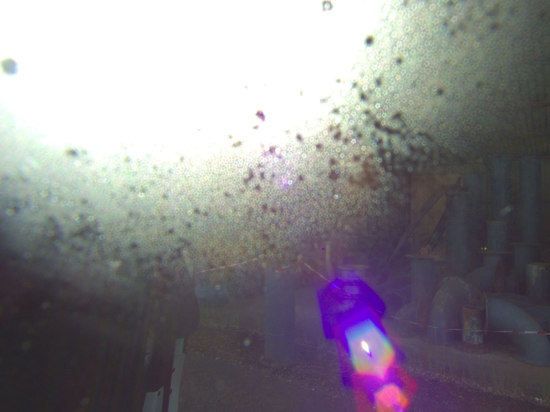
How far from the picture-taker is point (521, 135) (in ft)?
41.4

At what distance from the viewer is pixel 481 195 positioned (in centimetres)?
652

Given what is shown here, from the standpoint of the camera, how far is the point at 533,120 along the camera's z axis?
11.4m

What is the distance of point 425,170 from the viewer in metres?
17.5

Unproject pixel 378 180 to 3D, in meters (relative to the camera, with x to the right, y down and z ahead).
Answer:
(5.41, -1.28, 18.93)

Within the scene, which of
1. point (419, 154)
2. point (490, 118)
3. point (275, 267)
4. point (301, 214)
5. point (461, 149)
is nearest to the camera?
point (275, 267)

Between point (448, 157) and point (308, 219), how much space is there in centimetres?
710

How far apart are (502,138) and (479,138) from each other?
5.79 ft

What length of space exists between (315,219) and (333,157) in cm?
315

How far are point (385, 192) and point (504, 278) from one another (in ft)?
45.1

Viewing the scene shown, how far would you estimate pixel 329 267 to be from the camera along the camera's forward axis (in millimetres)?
8423

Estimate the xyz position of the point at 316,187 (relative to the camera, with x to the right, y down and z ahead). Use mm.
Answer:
(2424, -1042, 21339)

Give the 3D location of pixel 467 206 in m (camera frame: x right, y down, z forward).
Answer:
(3.16, 0.02, 5.88)

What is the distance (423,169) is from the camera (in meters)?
17.6

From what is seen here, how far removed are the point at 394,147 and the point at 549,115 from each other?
18.9 feet

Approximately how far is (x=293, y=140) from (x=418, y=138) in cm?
515

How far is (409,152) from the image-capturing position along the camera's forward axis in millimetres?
16212

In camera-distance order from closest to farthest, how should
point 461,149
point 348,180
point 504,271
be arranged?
point 504,271
point 461,149
point 348,180

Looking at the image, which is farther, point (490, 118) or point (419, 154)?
point (419, 154)

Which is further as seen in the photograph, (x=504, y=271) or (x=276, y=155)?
(x=276, y=155)

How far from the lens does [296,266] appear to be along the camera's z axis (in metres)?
8.04

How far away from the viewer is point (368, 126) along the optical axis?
13.4 metres
